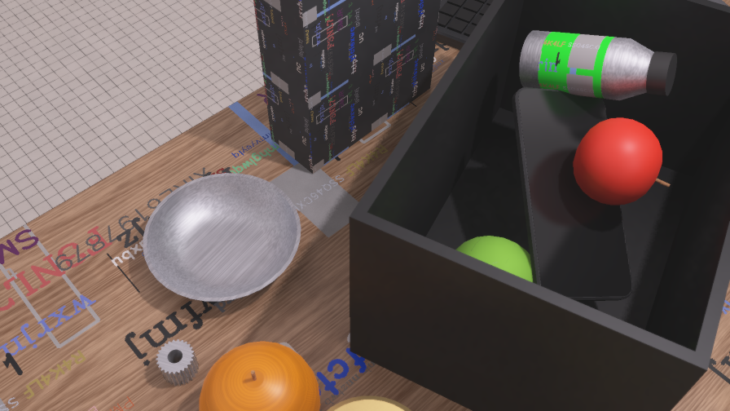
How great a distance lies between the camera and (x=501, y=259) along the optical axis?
0.501 metres

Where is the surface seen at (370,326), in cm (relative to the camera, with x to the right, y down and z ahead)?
(0.4, 8.3, 50.0)

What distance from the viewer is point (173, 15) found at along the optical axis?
2.075 m

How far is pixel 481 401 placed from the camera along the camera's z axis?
1.646ft

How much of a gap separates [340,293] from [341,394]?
3.29 inches

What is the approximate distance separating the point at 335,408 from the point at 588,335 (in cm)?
14.4

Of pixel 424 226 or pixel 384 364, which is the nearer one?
pixel 384 364

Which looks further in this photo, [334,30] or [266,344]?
[334,30]

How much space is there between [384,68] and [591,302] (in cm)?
26.2

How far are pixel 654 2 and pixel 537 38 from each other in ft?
0.308

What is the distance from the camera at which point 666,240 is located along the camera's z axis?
1.998 feet

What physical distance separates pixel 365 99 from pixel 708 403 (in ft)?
1.187

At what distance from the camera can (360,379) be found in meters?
0.533

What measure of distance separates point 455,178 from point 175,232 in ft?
0.794

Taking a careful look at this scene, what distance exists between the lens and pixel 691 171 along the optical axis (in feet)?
2.126

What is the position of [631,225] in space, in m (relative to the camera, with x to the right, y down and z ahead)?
(0.227, 0.017, 0.618)

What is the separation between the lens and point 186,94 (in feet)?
6.178

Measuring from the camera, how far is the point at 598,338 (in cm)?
38.2

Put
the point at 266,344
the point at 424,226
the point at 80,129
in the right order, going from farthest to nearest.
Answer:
1. the point at 80,129
2. the point at 424,226
3. the point at 266,344

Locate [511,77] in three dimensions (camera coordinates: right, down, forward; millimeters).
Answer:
(134, -118, 668)

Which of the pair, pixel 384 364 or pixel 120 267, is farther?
pixel 120 267

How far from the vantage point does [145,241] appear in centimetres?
57.1

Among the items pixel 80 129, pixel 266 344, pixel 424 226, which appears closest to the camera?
pixel 266 344
